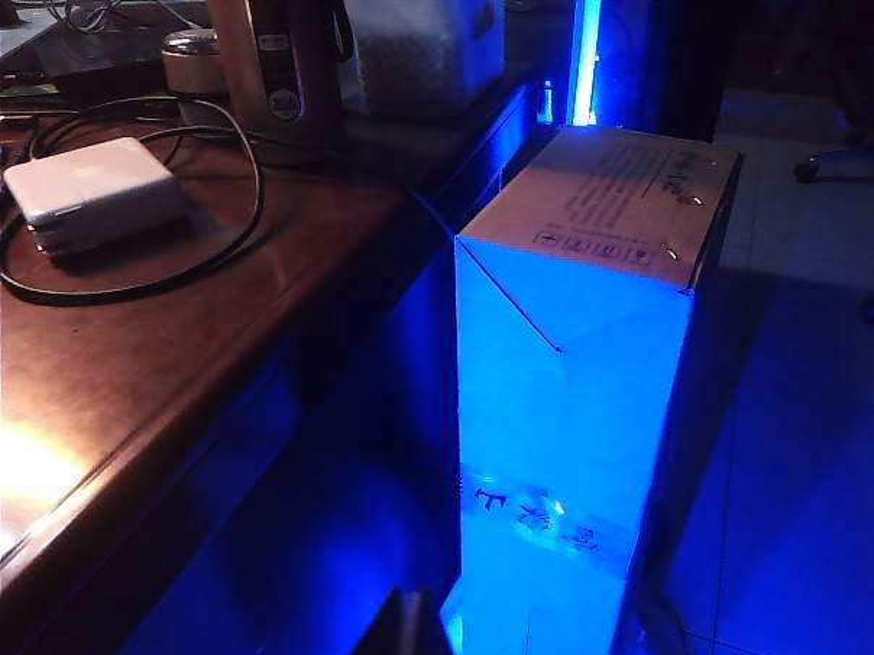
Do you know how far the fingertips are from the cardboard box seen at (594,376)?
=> 0.242 meters
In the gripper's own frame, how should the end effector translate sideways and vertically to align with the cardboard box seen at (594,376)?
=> 0.065 meters to the right, 0.102 meters down
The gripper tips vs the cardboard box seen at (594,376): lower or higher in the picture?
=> lower
